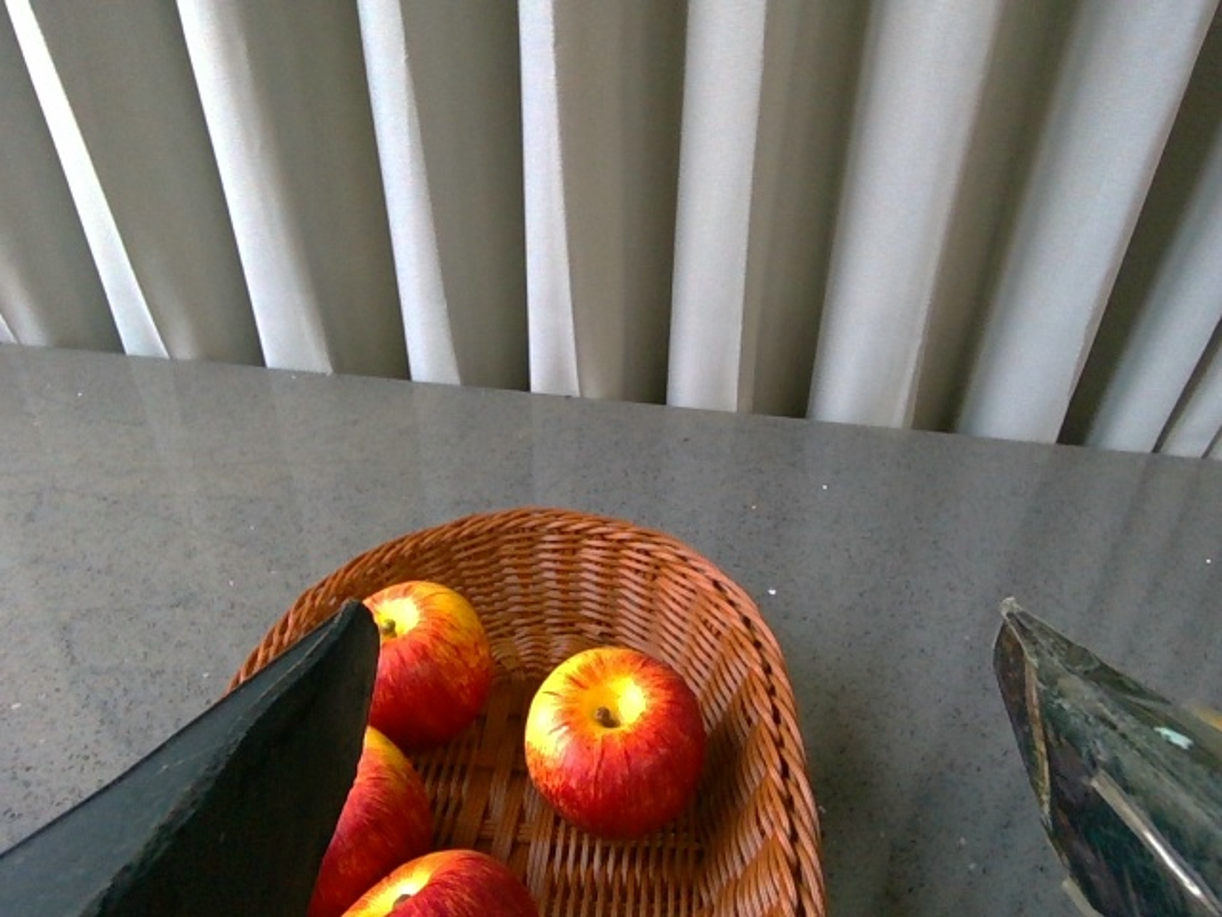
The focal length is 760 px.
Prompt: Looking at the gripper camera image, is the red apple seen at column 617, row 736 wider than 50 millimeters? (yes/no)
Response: Yes

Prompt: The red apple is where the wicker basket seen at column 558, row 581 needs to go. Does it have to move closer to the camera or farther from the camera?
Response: Closer

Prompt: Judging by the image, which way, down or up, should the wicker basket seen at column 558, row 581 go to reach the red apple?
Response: Down

